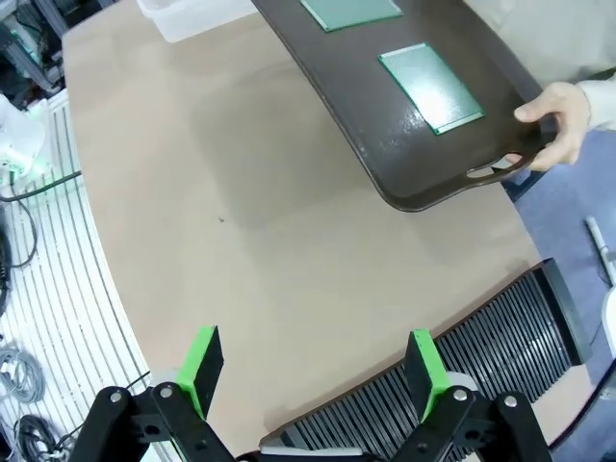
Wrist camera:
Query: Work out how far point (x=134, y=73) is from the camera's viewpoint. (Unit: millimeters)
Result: 517 millimeters, roughly.
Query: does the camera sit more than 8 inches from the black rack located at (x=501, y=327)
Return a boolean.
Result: True
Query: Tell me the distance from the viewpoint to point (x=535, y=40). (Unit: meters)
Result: 0.354 meters from the camera.
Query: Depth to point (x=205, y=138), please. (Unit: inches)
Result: Depth: 19.3 inches.
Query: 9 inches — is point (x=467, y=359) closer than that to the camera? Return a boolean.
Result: False
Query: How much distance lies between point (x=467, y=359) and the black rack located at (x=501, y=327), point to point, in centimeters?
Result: I'd say 6.9 centimeters.
